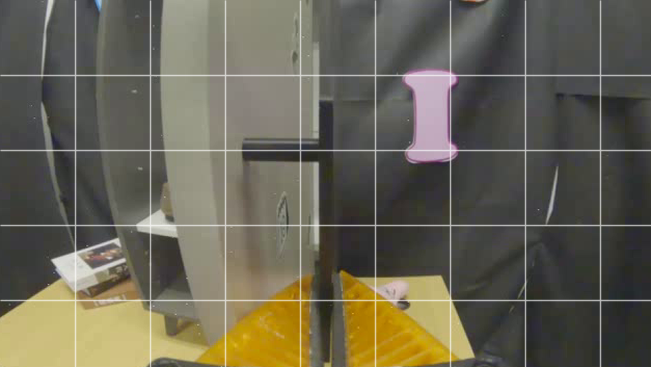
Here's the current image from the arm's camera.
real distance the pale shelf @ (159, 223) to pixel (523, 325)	130.8 centimeters.
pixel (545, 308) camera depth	92.6 centimeters.
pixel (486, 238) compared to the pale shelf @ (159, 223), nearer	The pale shelf @ (159, 223).
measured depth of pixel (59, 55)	89.7 centimeters.
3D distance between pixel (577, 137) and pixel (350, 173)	74.7 centimeters.
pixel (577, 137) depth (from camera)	81.6 centimeters.
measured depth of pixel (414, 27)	87.0 centimeters.
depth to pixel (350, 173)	99.8 centimeters.
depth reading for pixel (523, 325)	102.4 centimeters.
